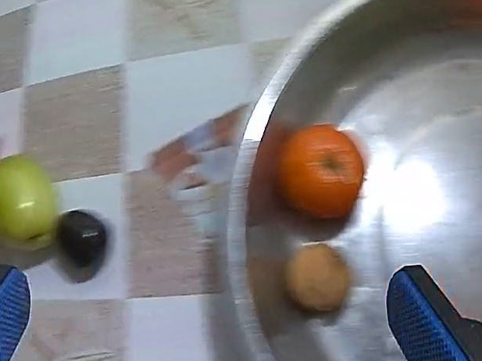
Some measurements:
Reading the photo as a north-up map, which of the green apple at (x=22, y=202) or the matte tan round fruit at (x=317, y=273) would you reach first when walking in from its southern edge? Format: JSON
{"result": "the matte tan round fruit"}
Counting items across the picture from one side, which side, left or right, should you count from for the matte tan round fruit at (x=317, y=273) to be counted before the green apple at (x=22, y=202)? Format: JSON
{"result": "right"}
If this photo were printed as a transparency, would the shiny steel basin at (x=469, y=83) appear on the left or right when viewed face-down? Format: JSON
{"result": "left"}
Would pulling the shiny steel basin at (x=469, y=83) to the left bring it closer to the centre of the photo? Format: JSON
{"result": "yes"}
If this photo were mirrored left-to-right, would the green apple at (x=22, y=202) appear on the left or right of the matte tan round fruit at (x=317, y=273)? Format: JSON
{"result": "right"}
